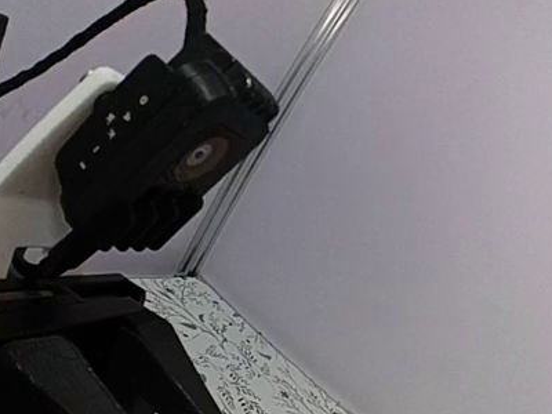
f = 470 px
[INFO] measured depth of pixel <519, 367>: 59.1 centimetres
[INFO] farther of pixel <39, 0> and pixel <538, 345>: pixel <538, 345>
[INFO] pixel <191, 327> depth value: 70.7 centimetres
